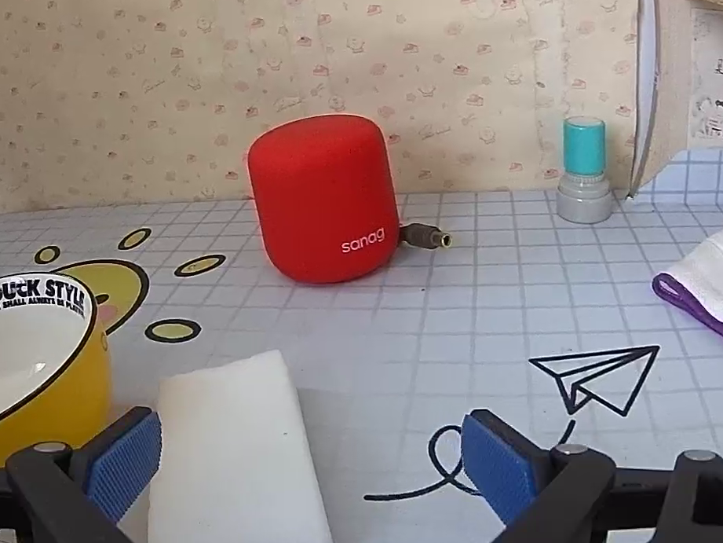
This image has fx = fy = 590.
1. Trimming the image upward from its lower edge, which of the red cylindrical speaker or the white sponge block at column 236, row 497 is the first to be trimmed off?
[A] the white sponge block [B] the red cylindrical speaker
A
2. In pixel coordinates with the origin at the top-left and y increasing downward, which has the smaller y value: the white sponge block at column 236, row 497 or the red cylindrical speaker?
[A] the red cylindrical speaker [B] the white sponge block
A
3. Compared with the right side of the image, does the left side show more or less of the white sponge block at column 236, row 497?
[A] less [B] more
B
